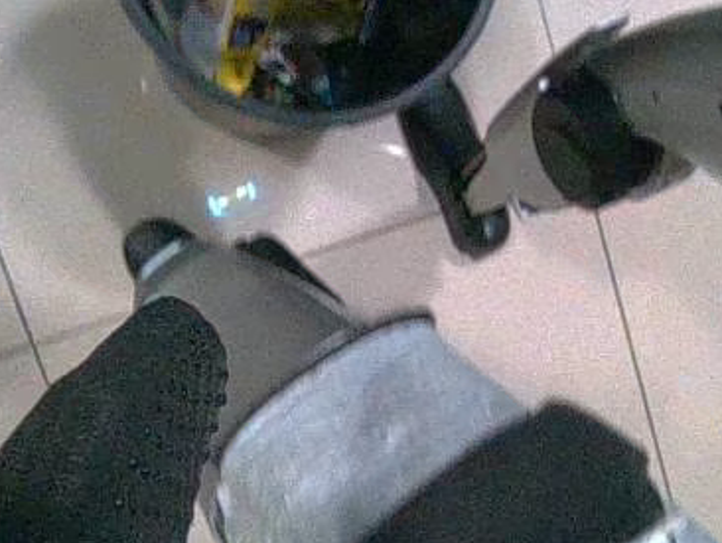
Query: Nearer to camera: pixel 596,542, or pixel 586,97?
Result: pixel 596,542
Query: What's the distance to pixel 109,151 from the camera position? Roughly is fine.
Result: ~680 mm
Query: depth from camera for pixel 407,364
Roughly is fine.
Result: ~201 mm
